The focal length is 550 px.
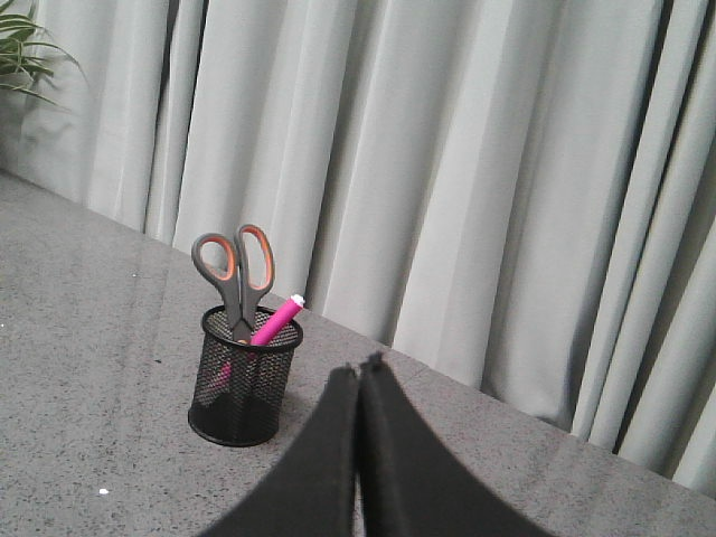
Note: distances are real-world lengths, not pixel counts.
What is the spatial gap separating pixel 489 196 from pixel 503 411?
25.7cm

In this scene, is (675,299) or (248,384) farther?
(675,299)

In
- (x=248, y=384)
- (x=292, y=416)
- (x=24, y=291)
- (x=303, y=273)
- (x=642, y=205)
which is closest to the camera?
(x=248, y=384)

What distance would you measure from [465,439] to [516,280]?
0.680 feet

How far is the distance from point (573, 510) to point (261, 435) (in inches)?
11.45

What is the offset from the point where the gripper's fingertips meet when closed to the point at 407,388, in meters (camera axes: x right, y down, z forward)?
(0.053, 0.124, 0.531)

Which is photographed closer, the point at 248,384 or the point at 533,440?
the point at 248,384

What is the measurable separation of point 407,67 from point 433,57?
0.035m

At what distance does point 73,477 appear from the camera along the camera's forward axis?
39.8 cm

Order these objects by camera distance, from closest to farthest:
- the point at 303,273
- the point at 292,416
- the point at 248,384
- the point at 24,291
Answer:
1. the point at 248,384
2. the point at 292,416
3. the point at 24,291
4. the point at 303,273

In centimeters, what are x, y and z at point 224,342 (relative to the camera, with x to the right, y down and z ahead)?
(-11.3, 7.0, 44.9)

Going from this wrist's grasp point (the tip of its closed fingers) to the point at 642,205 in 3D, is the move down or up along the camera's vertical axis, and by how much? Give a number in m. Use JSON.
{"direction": "up", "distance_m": 0.087}

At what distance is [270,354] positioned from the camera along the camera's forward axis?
0.456m

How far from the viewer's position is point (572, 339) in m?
0.640

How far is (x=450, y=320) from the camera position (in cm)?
69.6

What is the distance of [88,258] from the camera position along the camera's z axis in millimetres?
797

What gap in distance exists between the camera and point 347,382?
10.2cm

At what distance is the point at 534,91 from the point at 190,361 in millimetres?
498

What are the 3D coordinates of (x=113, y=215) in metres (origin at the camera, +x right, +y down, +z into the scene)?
(-0.452, -0.076, 1.003)

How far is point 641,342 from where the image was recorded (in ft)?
2.028

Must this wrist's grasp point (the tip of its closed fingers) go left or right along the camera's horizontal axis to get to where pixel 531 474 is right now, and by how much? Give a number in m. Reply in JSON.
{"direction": "right", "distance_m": 0.166}

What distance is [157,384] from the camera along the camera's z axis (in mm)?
538

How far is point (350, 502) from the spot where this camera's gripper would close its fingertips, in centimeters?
4.9

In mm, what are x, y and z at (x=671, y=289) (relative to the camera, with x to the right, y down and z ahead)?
(339, 35, 605)

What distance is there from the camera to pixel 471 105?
0.658 m

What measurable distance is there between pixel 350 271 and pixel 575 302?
0.973 feet

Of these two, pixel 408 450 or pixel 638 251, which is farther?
pixel 638 251
